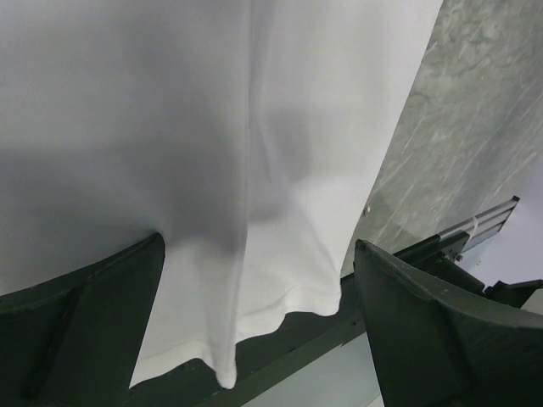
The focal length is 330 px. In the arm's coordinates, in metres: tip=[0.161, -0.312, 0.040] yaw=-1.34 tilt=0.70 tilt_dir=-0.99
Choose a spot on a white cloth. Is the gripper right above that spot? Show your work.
White cloth: at (225, 126)
Going straight down, the gripper lands at: (235, 224)
Offset right in the picture ≈ 0.001 m
Offset up in the picture ≈ 0.049 m
Picture right, in the arm's axes = (cos(yaw), sin(yaw)) = (cos(-1.34), sin(-1.34)) = (0.229, -0.973)
Picture up, in the arm's axes = (-sin(yaw), cos(yaw)) = (0.973, 0.229)
Move = offset right × picture right + offset up × picture up = 0.001 × (0.229, -0.973) + 0.049 × (0.973, 0.229) = (0.048, 0.010) m
Goal = tip + move = (0.161, -0.312) + (0.048, 0.010) = (0.209, -0.302) m
Distance to move = √(0.048² + 0.010²) = 0.049 m
Lined up (within 0.02 m)? 0.049 ≥ 0.02, so no
